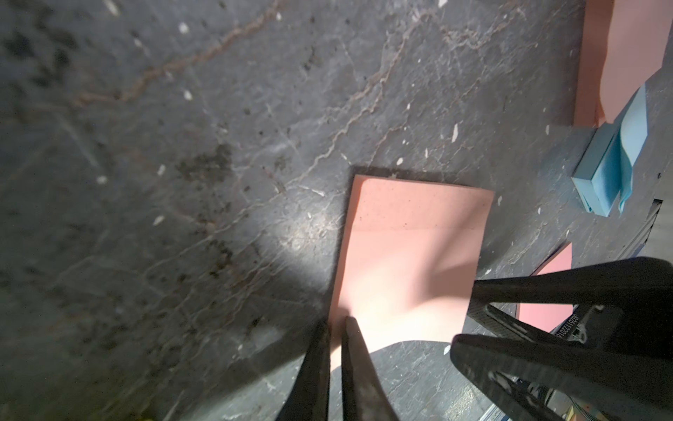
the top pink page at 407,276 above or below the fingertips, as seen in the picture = above
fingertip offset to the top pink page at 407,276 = right by 1.2 inches, up by 0.5 inches, forward by 0.6 inches
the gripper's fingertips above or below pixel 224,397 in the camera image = above
